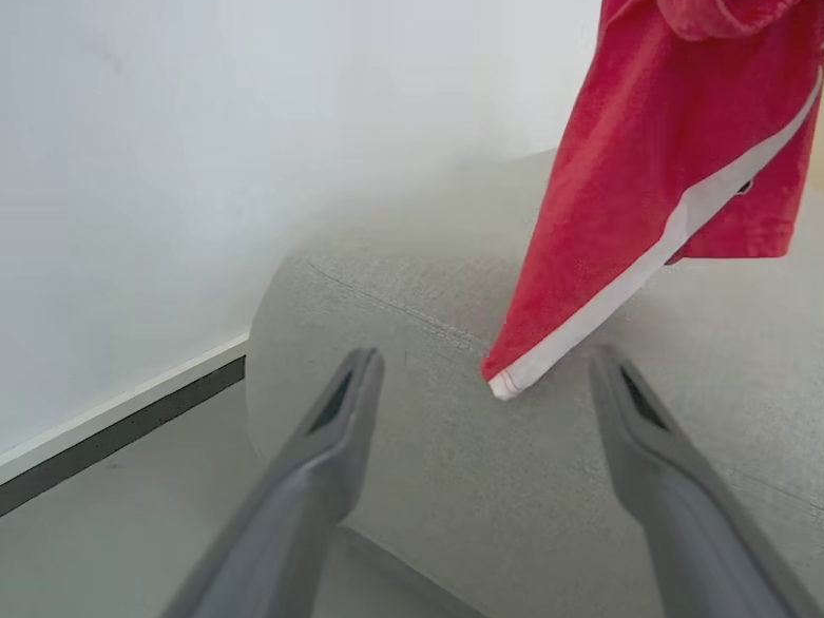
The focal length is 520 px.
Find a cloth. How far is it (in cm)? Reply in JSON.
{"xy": [723, 17], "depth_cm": 20.9}
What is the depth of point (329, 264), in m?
0.426
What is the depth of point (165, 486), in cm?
58.5
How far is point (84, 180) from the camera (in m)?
0.465
